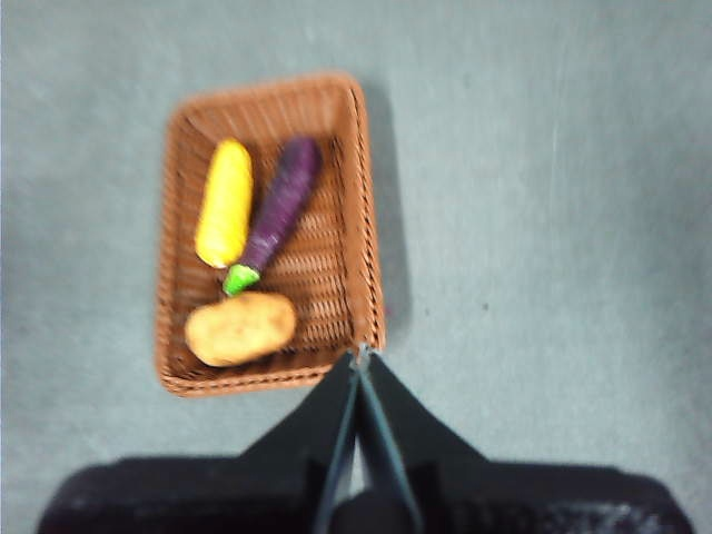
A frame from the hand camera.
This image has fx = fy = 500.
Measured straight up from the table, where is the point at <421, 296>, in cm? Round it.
0 cm

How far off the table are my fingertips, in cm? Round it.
34 cm

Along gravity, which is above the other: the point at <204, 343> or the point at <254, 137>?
The point at <204, 343>

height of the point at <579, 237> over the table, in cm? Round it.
0 cm

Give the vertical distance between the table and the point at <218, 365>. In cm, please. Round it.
5 cm

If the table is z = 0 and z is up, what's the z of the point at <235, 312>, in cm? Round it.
7 cm

